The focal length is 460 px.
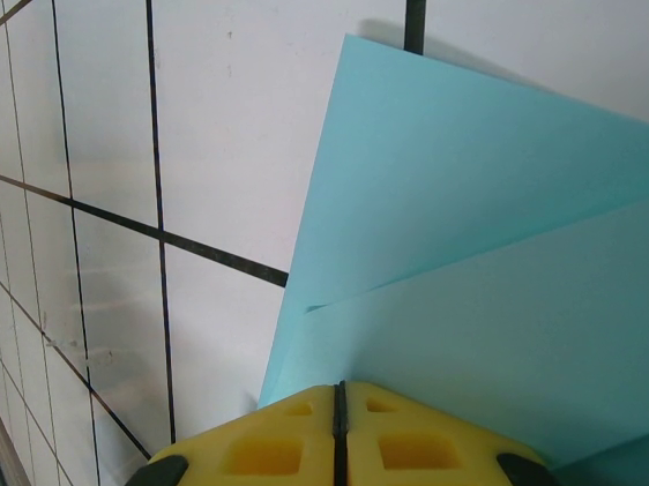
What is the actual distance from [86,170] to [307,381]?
155 mm

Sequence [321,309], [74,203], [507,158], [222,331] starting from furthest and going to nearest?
[74,203] > [222,331] > [321,309] > [507,158]

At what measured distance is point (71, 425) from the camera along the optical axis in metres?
0.291

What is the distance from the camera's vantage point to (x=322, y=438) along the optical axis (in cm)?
6.8

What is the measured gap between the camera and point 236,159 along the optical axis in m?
0.117

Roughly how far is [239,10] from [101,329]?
0.171 m

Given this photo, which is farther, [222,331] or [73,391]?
[73,391]

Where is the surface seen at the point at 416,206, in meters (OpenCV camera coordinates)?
(0.016, -0.006, 0.078)

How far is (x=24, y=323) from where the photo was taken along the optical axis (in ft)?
1.178

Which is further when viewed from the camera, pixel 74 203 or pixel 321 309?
pixel 74 203

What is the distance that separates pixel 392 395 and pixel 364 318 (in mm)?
15

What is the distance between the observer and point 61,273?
25.7 cm

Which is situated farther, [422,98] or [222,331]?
[222,331]

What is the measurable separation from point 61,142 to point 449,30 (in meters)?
0.214

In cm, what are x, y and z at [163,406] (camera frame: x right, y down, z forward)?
(-6.2, 6.3, 17.5)

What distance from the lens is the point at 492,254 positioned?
0.069 metres

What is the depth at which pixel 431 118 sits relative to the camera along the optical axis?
74 millimetres

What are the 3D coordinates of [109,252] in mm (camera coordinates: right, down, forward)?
(-92, 4, 196)

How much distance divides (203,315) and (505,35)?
0.112 m

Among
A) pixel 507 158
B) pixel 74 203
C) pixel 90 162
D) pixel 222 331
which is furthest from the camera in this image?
pixel 74 203

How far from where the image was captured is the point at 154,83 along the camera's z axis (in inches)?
5.67

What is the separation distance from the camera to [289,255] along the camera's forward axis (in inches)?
4.19
